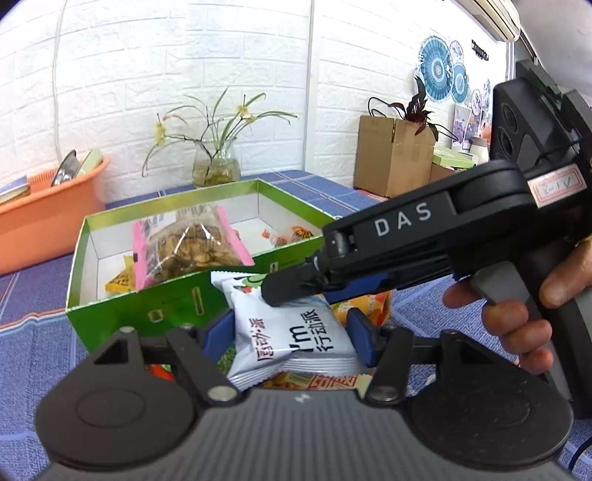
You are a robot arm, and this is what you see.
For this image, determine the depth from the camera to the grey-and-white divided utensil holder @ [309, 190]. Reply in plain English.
I don't see a grey-and-white divided utensil holder.
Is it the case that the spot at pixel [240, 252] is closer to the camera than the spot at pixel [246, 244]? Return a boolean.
True
